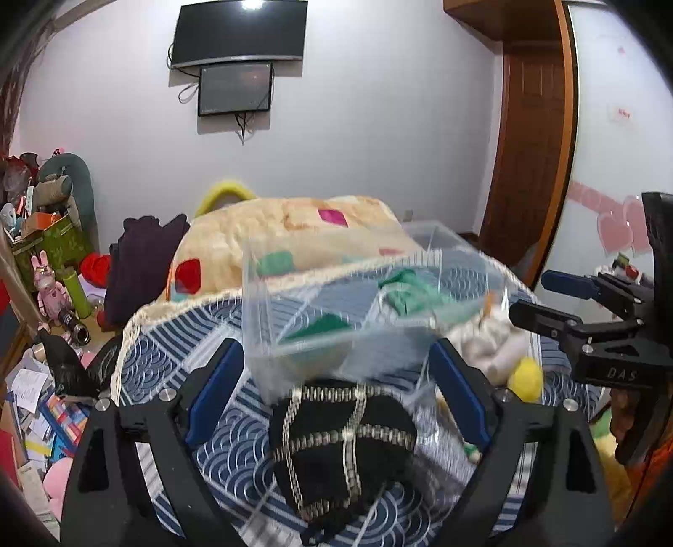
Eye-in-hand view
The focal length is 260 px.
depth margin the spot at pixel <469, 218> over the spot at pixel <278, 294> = 187 cm
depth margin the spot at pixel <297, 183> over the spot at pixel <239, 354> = 138 cm
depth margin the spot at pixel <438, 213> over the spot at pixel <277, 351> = 185 cm
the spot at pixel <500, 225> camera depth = 195 cm
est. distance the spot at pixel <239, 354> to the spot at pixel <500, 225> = 242 cm
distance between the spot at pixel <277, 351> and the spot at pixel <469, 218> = 247 cm
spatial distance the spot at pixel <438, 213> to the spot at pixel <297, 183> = 120 cm
